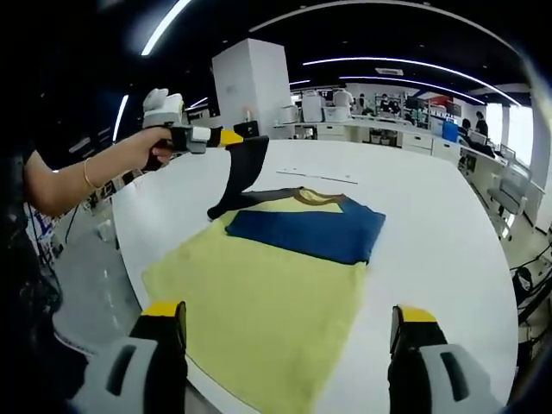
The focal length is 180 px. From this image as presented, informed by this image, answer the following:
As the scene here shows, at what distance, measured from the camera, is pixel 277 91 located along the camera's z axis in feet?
7.725

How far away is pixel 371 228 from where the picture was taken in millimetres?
309

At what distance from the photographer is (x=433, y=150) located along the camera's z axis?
58.14 inches

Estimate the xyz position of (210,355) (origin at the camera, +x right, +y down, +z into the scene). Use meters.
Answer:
(-0.091, 0.166, 0.164)

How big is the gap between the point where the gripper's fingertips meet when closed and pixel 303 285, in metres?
0.123

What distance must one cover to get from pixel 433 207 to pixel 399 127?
7.698 ft

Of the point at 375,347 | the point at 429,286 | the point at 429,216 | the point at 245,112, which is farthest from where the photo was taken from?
the point at 245,112

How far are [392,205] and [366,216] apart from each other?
99 mm

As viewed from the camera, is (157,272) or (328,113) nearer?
(157,272)

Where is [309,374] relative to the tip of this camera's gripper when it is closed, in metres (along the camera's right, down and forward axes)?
(0.014, 0.109, 0.013)

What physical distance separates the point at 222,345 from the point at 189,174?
2.877ft

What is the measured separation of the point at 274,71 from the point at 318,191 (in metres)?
2.845

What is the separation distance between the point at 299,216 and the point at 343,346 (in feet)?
0.886

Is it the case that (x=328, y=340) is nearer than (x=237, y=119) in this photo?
Yes

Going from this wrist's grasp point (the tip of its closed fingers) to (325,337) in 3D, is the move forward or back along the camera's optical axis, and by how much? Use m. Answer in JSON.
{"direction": "forward", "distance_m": 0.048}

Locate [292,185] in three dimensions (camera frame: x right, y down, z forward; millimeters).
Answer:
(23, -100, 526)

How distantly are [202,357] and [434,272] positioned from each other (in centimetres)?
35.7

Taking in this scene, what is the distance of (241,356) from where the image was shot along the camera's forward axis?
164mm

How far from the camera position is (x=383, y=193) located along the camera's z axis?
0.433 meters

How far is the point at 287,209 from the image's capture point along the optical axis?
16.29 inches

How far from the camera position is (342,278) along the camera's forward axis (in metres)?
0.244

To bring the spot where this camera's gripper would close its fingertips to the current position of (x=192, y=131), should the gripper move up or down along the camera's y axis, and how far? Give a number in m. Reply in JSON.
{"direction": "up", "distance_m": 0.188}

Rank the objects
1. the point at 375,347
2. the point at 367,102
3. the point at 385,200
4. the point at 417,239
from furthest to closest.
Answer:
the point at 367,102 → the point at 385,200 → the point at 417,239 → the point at 375,347

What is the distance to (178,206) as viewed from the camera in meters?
0.527

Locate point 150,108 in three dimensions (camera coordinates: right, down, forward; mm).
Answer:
(-211, -176, 185)

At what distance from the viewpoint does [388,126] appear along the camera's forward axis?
6.311ft

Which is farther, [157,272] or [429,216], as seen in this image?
[429,216]
